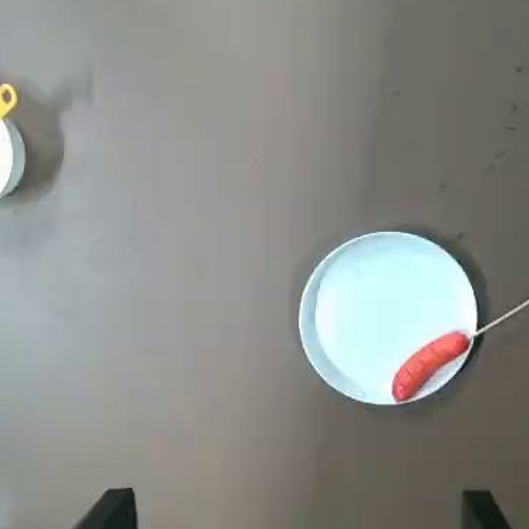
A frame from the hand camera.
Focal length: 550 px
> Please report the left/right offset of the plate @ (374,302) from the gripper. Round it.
Approximately 0.05 m right.
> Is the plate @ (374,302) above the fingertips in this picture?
Yes.
